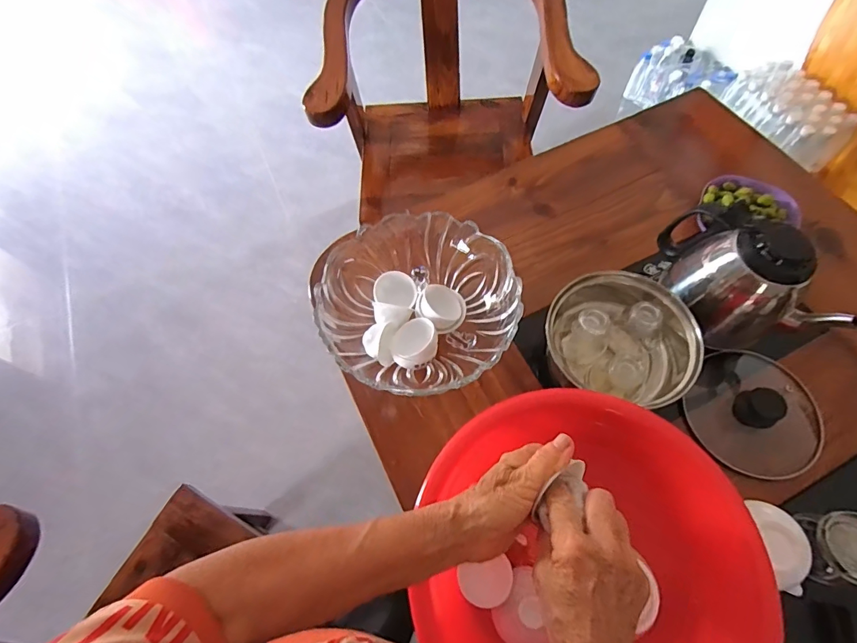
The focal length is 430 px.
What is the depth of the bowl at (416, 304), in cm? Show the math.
Endpoints: (312, 304), (523, 304)
Real size ≈ 26.4 cm
Apparent size = 523 - 312 = 211 px
Depth = focal length * real size / apparent size = 430 * 26.4 / 211 = 53.8 cm
